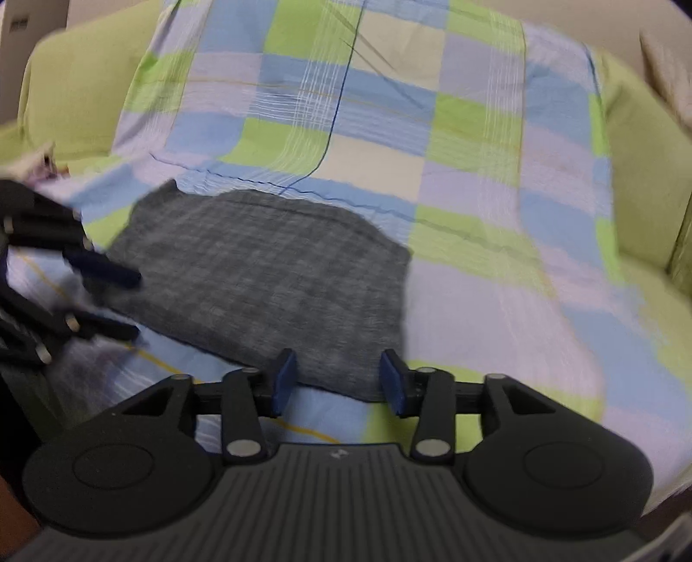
I'd like to know which is nearer the camera: pixel (443, 319) or pixel (88, 214). Answer: The nearer one is pixel (443, 319).
Check whether the distance from the camera to pixel (508, 292) is below 7 inches. Answer: no
Okay, pixel (557, 504) versus pixel (516, 259): which one's closer to the camera? Answer: Pixel (557, 504) is in front.
Let me know the depth of pixel (200, 26). Answer: The camera is 20.4 inches from pixel (200, 26).
Estimate depth: pixel (310, 80). Answer: The depth is 21.2 inches.
Roughly how far is pixel (443, 319) from pixel (310, 80) in the actual scene? Answer: Somewhere around 20.4 inches.
